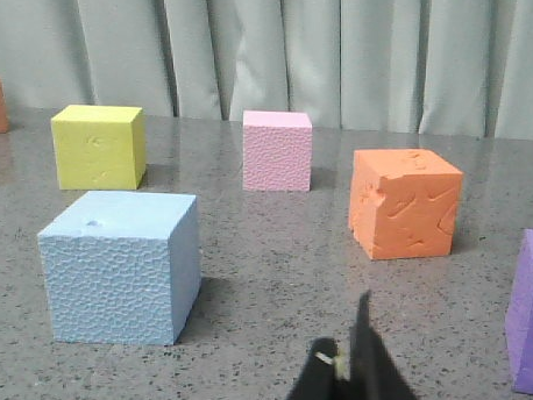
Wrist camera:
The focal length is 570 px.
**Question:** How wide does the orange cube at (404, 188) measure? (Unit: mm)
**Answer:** About 79 mm.

